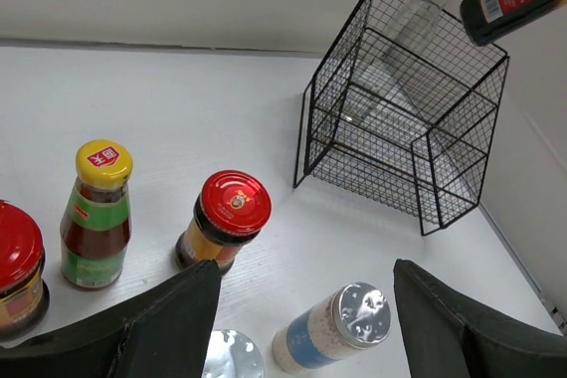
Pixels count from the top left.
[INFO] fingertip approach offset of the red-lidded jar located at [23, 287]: 52 mm
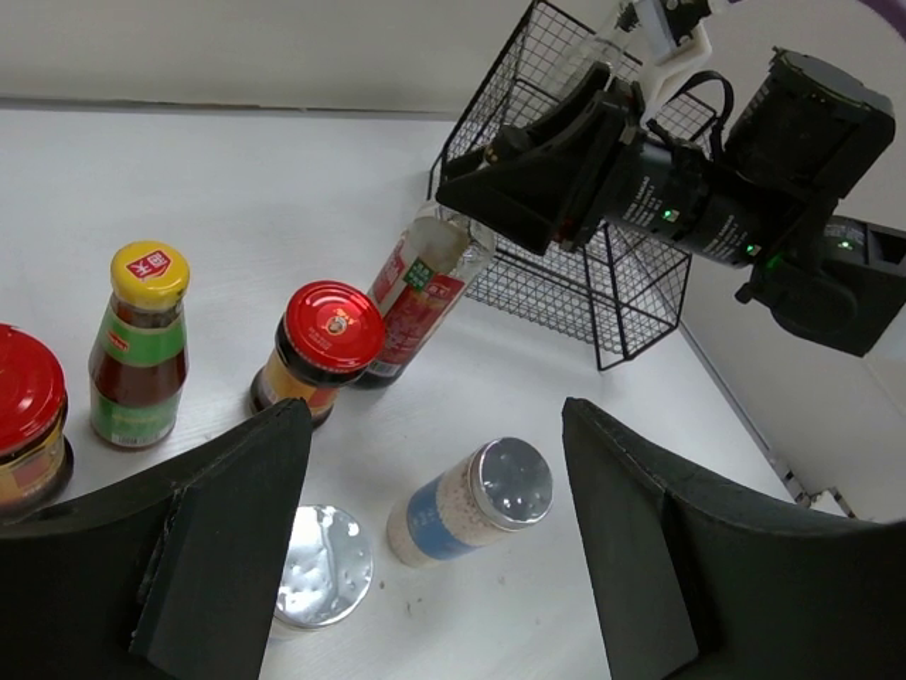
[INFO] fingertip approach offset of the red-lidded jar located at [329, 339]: 141 mm
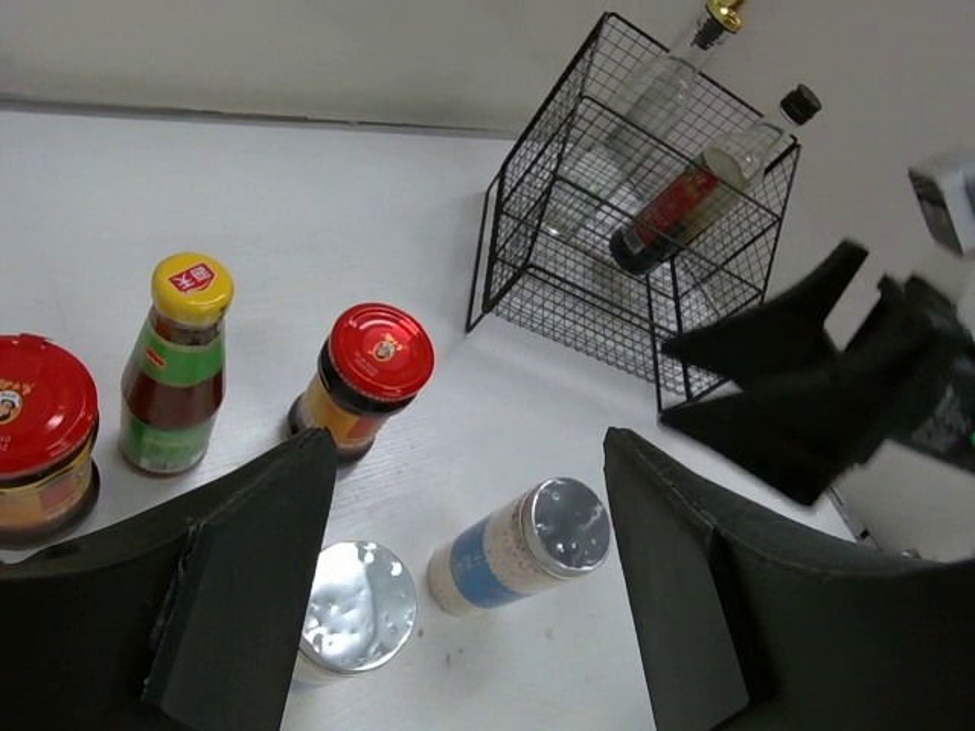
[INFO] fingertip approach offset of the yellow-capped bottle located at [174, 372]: 104 mm
